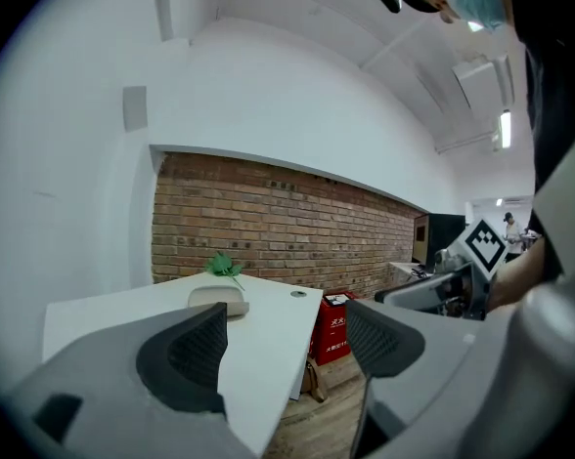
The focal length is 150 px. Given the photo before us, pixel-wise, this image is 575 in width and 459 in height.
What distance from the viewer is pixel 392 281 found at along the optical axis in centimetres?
142.4

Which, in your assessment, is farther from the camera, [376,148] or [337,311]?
[376,148]

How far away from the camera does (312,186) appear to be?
106.9 centimetres

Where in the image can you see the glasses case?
(217, 299)

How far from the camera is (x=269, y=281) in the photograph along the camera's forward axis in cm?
70.6

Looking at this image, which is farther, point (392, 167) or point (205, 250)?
point (392, 167)

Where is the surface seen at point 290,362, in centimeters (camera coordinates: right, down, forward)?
(0.6, 26.0, 22.8)

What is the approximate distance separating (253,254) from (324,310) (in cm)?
59.3

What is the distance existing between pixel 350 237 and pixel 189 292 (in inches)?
46.17

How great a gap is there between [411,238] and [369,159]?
128.1 cm

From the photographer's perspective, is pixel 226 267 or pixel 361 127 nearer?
pixel 226 267

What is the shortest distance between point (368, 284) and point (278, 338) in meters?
1.305

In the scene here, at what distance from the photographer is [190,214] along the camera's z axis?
77.9 centimetres

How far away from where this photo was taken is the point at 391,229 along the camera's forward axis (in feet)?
4.684

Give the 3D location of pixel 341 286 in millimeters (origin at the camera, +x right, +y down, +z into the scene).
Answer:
(460, 486, 1160)

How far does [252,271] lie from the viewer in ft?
2.971

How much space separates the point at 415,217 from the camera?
5.441ft

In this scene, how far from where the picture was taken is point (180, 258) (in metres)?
0.753
